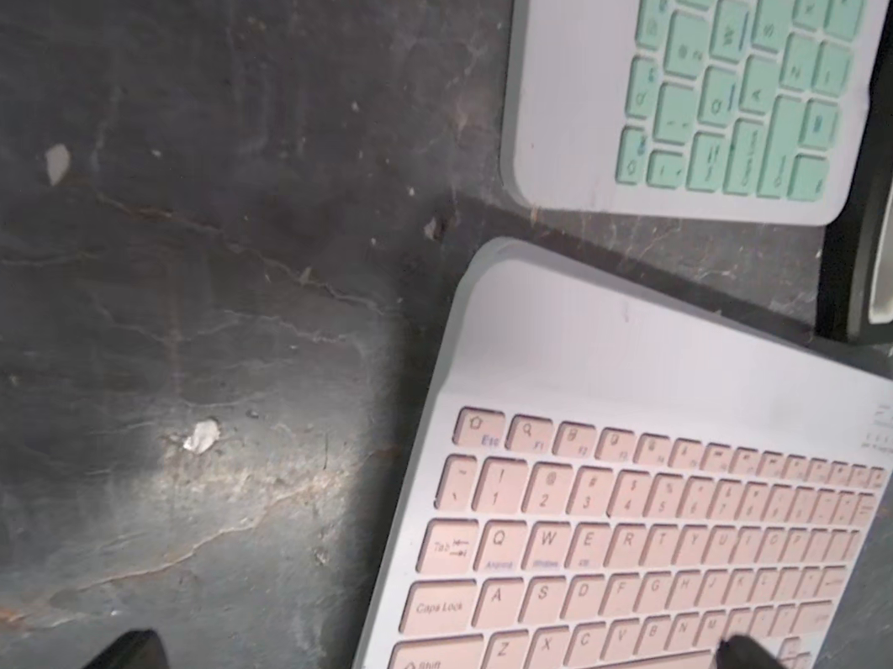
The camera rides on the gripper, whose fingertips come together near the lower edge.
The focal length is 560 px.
Fingertips to the pink keypad @ <625, 559>: how far? [metres] Just the number. 0.123
